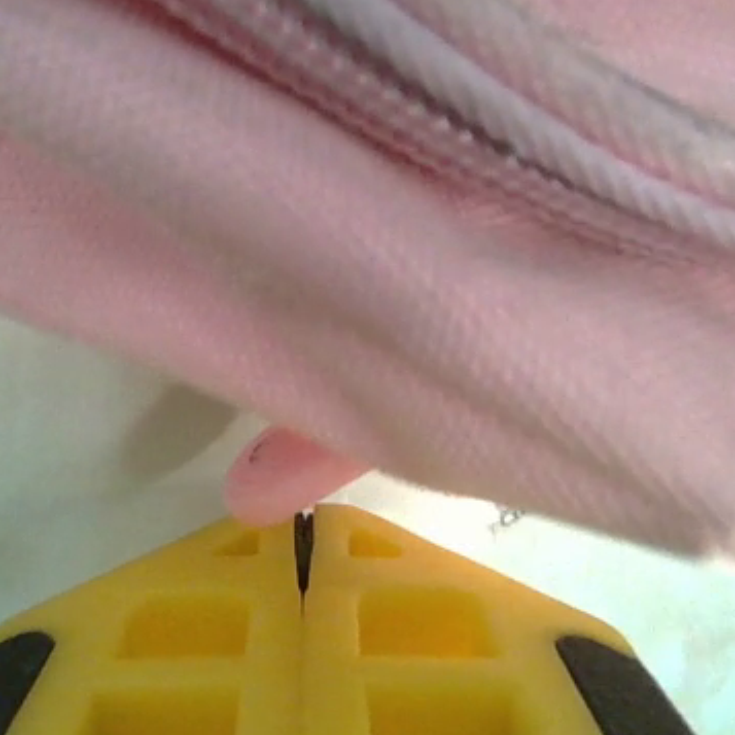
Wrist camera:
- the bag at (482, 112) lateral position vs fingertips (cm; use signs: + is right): +1.4
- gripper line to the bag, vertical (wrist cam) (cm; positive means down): -5.4
